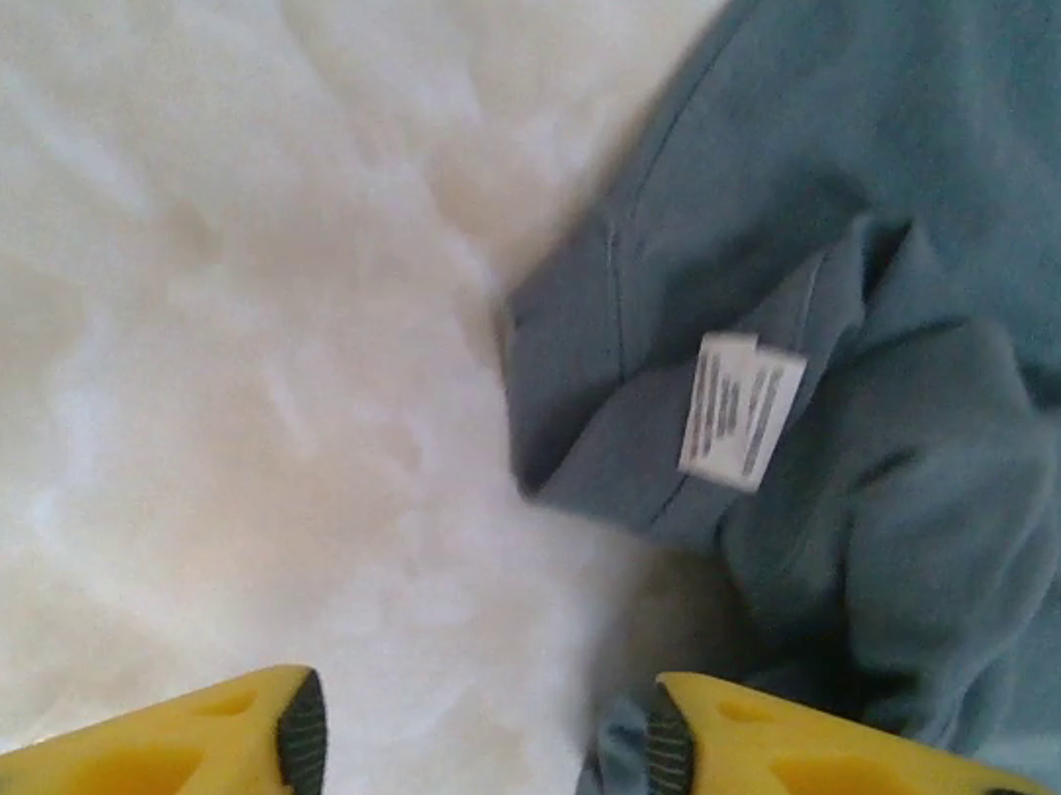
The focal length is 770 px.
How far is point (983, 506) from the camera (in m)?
0.138
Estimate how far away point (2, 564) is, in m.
0.131
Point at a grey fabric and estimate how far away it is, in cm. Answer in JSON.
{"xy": [870, 181], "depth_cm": 18.5}
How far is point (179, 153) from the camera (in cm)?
13.3
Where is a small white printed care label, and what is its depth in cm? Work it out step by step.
Position in the image: (748, 382)
Opposite edges: (714, 481), (757, 342)
Span in pixels = sqrt((757 - 714)^2 + (481 - 342)^2) = 145 px
Actual span: about 2.8 cm
Distance from the camera = focal length * actual span / span in pixels = 770 * 2.8 / 145 = 14.9 cm
